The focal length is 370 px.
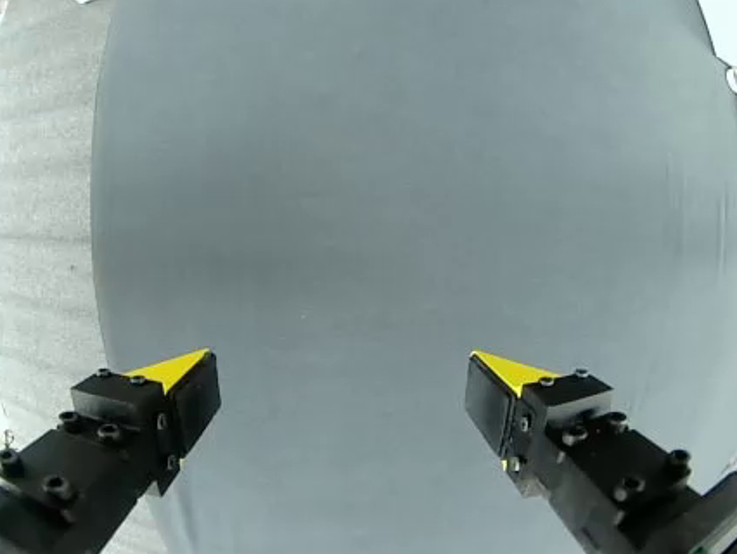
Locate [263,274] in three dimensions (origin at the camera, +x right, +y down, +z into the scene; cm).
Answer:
(-9.1, -0.1, 31.3)

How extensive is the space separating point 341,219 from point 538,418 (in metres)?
0.256

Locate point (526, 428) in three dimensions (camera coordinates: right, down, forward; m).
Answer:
(0.040, 0.039, 0.081)

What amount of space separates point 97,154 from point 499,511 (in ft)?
2.025

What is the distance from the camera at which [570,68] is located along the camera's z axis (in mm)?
301

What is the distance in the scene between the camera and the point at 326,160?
0.301m

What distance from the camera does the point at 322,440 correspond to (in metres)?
0.342

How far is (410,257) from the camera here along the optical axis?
31.8 centimetres

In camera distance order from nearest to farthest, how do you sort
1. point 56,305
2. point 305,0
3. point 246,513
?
point 305,0, point 56,305, point 246,513

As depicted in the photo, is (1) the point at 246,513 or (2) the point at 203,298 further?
(1) the point at 246,513

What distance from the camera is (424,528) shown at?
1.220ft

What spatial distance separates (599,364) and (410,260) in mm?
260

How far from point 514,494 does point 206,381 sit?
0.431m

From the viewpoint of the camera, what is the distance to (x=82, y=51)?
0.258 metres

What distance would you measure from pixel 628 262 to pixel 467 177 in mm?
221

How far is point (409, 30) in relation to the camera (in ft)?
0.938

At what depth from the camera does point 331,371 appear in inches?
13.01

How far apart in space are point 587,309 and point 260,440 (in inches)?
14.30

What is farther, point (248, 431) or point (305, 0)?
point (248, 431)

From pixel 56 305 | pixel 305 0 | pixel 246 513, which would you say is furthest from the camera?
pixel 246 513

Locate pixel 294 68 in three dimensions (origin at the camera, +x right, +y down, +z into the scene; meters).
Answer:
(-0.064, -0.186, 0.285)

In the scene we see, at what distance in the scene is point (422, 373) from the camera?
336mm

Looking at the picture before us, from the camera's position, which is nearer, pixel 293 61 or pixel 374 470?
pixel 293 61
